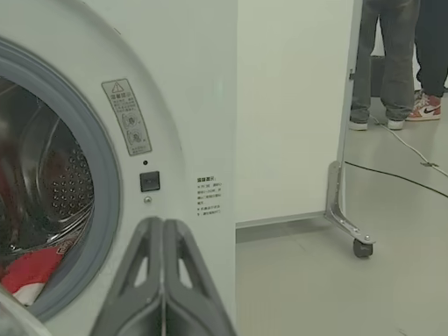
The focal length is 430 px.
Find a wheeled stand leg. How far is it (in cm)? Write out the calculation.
Position in the image: (334, 209)
Edges: (328, 178), (362, 258)
Apparent size = √((362 - 328)² + (258 - 178)²) = 87 px
True size ≈ 24.7 cm
Depth = focal length × true size / apparent size = 430 × 24.7 / 87 = 122.1 cm
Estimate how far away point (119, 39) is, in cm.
38.3
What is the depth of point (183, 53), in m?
0.40
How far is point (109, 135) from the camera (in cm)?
43.0
